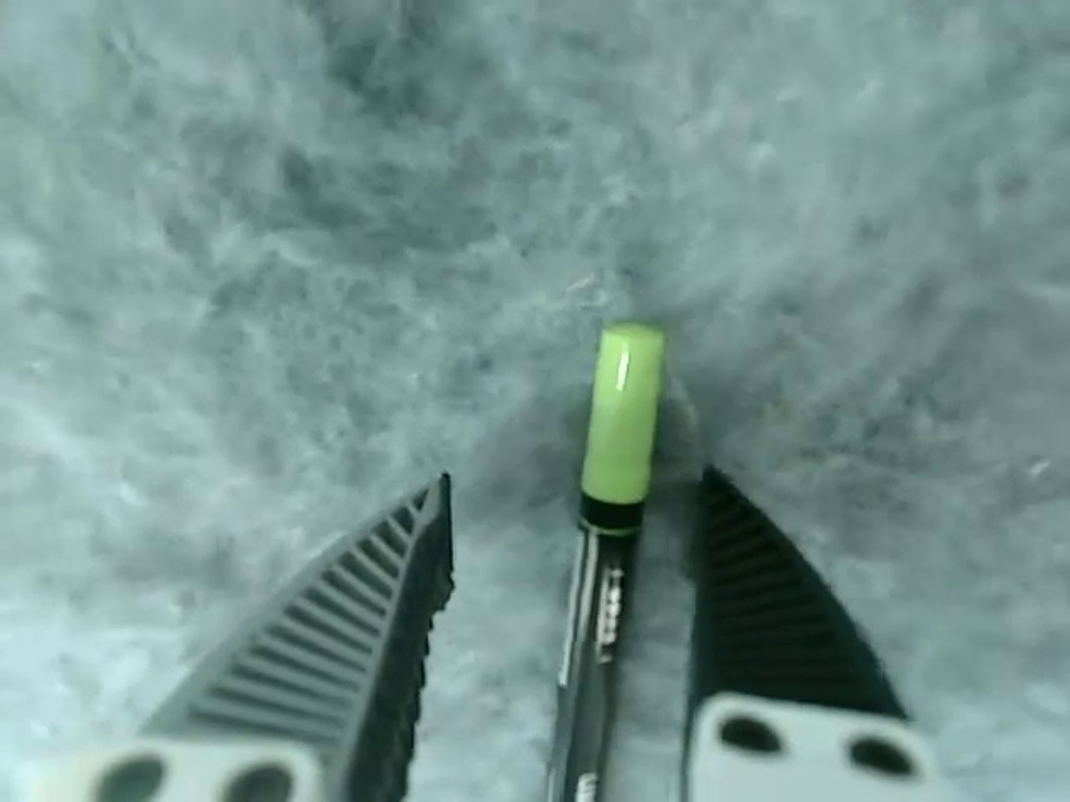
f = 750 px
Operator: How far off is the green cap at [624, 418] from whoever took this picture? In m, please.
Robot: 0.117 m.
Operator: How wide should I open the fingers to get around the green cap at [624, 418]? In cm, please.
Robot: 1.0 cm.
